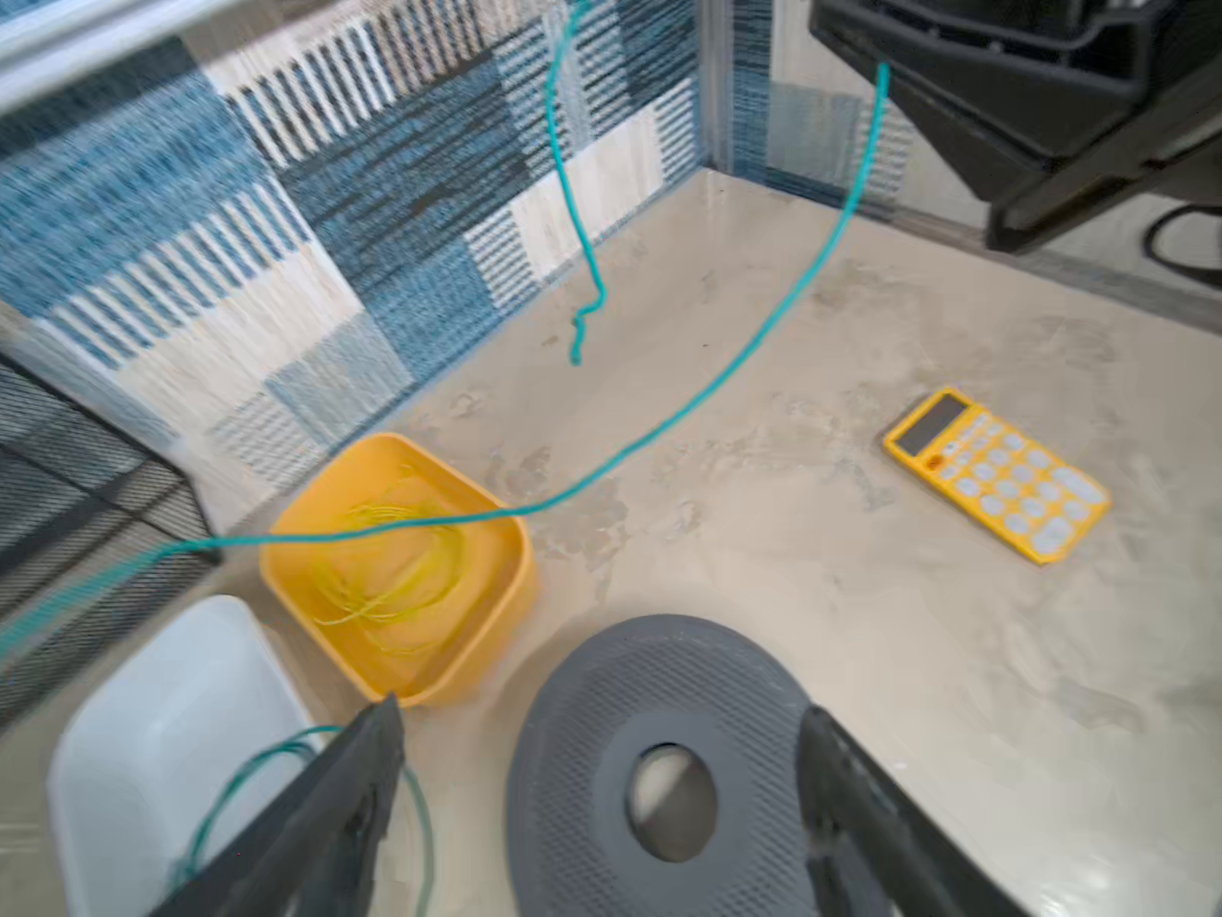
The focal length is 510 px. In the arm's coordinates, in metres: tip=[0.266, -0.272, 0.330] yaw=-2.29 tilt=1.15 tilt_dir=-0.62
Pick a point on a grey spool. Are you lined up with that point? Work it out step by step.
Grey spool: at (607, 715)
Going straight down, the gripper lands at: (693, 844)
Error right in the picture ≈ -0.043 m
Error up in the picture ≈ 0.060 m
Picture right, in the arm's axes = (cos(yaw), sin(yaw)) = (cos(-2.29), sin(-2.29)) = (-0.659, -0.752)
Picture up, in the arm's axes = (-sin(yaw), cos(yaw)) = (0.752, -0.659)
Move = error right × picture right + error up × picture up = -0.043 × (-0.659, -0.752) + 0.060 × (0.752, -0.659) = (0.073, -0.007) m
Target = tip + move = (0.266, -0.272) + (0.073, -0.007) = (0.339, -0.279) m
Distance to move = √(0.073² + (-0.007)²) = 0.073 m
Lined up (within 0.02 m)? 0.073 ≥ 0.02, so no
